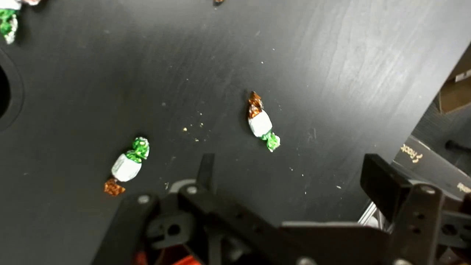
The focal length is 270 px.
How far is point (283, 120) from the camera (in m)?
0.289
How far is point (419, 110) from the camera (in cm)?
34.2
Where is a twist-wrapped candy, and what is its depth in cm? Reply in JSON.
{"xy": [259, 119], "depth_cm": 26.7}
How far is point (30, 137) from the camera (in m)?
0.223
